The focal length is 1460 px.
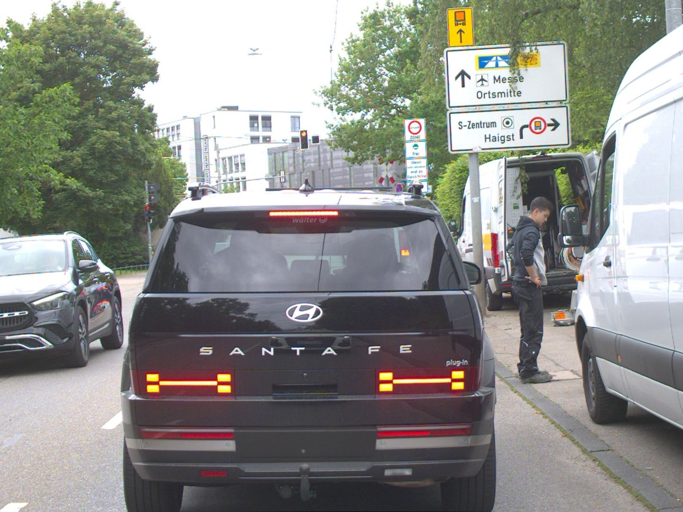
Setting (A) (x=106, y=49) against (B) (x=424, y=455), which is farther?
(A) (x=106, y=49)

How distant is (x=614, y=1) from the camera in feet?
67.8

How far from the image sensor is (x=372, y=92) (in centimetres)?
6392

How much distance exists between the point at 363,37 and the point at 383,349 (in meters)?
58.8

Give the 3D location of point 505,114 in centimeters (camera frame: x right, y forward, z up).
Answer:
(268, 2398, 231)

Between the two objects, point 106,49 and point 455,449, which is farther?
point 106,49

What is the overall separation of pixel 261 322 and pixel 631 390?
3.88 m

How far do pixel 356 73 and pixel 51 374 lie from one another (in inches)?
1974

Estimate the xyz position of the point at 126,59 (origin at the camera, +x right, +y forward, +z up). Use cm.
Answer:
(-900, 6137, 818)

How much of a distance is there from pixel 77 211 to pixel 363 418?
5551cm

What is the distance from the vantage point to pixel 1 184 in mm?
38190

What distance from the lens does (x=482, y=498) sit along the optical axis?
6986mm

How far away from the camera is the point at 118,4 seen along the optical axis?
63426mm

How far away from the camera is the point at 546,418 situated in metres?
11.7

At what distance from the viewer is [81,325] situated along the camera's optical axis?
16823 mm

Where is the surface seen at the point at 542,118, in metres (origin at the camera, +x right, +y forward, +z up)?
(3.29, 23.88, 2.23)

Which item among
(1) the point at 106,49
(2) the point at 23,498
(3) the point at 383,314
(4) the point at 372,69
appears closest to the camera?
(3) the point at 383,314

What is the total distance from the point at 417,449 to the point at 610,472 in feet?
9.22

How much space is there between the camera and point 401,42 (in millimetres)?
64269

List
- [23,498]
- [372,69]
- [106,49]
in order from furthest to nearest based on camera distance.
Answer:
[372,69] → [106,49] → [23,498]

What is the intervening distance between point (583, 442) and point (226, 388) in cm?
435

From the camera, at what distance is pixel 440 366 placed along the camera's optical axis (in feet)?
22.2

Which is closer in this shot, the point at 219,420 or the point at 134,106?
the point at 219,420
